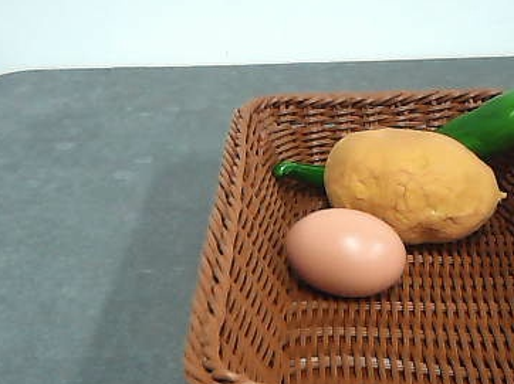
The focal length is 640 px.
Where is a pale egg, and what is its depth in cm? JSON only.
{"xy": [347, 251], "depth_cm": 30.4}
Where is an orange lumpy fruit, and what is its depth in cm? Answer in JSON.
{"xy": [413, 182], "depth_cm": 32.9}
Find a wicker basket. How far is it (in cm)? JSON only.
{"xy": [256, 339], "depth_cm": 27.0}
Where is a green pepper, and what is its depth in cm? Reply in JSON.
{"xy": [504, 119], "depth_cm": 37.2}
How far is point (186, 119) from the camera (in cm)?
57.1
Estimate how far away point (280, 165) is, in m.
0.41
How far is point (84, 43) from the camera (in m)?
0.68
